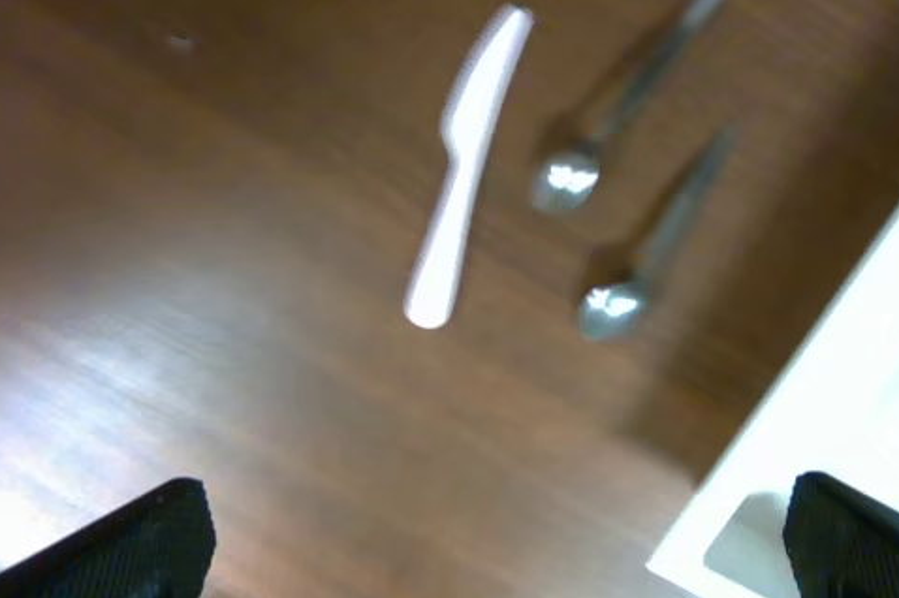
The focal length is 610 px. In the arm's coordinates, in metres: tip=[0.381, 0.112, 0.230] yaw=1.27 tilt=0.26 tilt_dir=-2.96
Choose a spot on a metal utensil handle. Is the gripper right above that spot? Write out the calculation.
Metal utensil handle: pixel (679, 217)
Where the gripper would land: (558, 254)
Gap right in the picture ≈ 0.063 m
Gap up in the picture ≈ 0.022 m
Picture right, in the arm's axes = (cos(yaw), sin(yaw)) = (cos(1.27), sin(1.27)) = (0.296, 0.955)
Picture up, in the arm's axes = (-sin(yaw), cos(yaw)) = (-0.955, 0.296)
Move = gap right * picture right + gap up * picture up = 0.063 * (0.296, 0.955) + 0.022 * (-0.955, 0.296) = (-0.002, 0.067) m
Target = tip + move = (0.381, 0.112) + (-0.002, 0.067) = (0.379, 0.179) m
Distance to move = sqrt((-0.002)^2 + 0.067^2) = 0.067 m
Lined up (within 0.02 m)? 0.067 >= 0.02, so no
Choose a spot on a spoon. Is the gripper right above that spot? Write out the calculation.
Spoon: pixel (617, 301)
Where the gripper would land: (558, 254)
Gap right in the picture ≈ 0.032 m
Gap up in the picture ≈ -0.023 m
Picture right, in the arm's axes = (cos(yaw), sin(yaw)) = (cos(1.27), sin(1.27)) = (0.296, 0.955)
Picture up, in the arm's axes = (-sin(yaw), cos(yaw)) = (-0.955, 0.296)
Move = gap right * picture right + gap up * picture up = 0.032 * (0.296, 0.955) + (-0.023) * (-0.955, 0.296) = (0.031, 0.024) m
Target = tip + move = (0.381, 0.112) + (0.031, 0.024) = (0.412, 0.136) m
Distance to move = sqrt(0.031^2 + 0.024^2) = 0.039 m
Lined up (within 0.02 m)? 0.039 >= 0.02, so no
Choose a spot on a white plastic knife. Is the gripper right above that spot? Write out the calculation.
White plastic knife: pixel (478, 93)
Where the gripper would land: (558, 254)
Gap right in the picture ≈ -0.043 m
Gap up in the picture ≈ 0.085 m
Picture right, in the arm's axes = (cos(yaw), sin(yaw)) = (cos(1.27), sin(1.27)) = (0.296, 0.955)
Picture up, in the arm's axes = (-sin(yaw), cos(yaw)) = (-0.955, 0.296)
Move = gap right * picture right + gap up * picture up = -0.043 * (0.296, 0.955) + 0.085 * (-0.955, 0.296) = (-0.094, -0.016) m
Target = tip + move = (0.381, 0.112) + (-0.094, -0.016) = (0.287, 0.096) m
Distance to move = sqrt((-0.094)^2 + (-0.016)^2) = 0.095 m
Lined up (within 0.02 m)? 0.095 >= 0.02, so no
